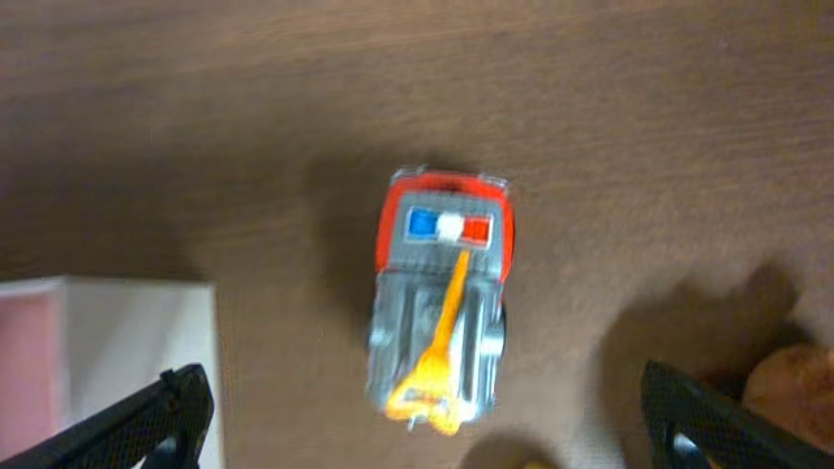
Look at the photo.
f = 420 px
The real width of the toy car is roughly 4.8 cm.
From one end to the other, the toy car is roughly 9.3 cm.
